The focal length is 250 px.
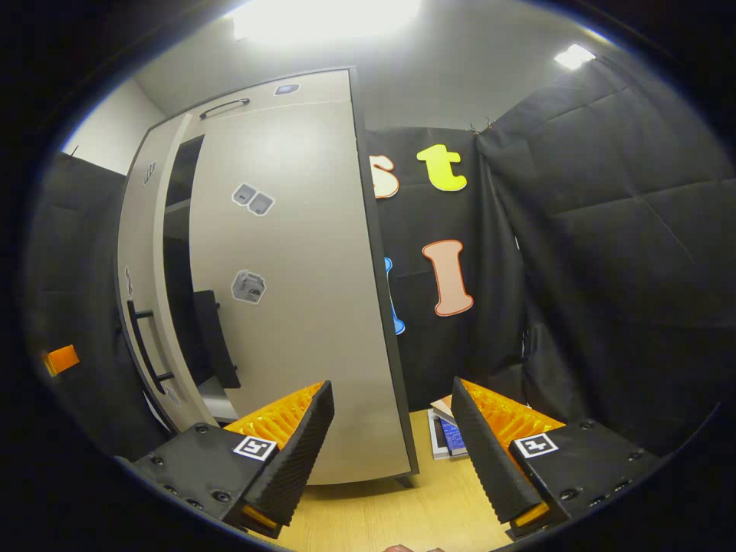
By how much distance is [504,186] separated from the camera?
0.864m

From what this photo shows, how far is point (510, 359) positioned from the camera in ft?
2.784

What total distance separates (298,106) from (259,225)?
23.8 cm

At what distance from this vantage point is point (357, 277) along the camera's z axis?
0.319 metres

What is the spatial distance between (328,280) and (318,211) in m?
0.104

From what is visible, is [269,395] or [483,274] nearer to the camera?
[269,395]

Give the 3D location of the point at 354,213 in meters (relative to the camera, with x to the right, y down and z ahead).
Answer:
(-0.019, -0.095, 0.319)

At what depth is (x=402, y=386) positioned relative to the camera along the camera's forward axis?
1.073ft

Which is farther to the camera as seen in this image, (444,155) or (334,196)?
(444,155)

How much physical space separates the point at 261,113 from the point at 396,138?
842 mm

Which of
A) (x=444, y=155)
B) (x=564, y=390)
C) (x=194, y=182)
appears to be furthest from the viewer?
(x=444, y=155)

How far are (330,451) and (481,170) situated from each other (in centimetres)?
125.1

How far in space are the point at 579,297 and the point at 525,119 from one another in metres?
0.772

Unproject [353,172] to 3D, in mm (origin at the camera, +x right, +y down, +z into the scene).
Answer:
(-24, -165, 319)

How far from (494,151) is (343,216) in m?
0.957

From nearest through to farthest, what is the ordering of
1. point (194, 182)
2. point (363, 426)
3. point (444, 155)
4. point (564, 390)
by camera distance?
point (194, 182), point (363, 426), point (564, 390), point (444, 155)

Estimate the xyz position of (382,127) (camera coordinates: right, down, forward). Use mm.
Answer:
(48, -799, 965)

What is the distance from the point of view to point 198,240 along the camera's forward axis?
261 mm

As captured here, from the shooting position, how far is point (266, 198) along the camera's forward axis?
288 millimetres

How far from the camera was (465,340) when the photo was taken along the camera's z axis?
0.858 metres

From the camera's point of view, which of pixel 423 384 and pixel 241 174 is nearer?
pixel 241 174

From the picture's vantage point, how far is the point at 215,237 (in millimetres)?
269

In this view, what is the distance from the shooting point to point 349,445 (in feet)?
1.028
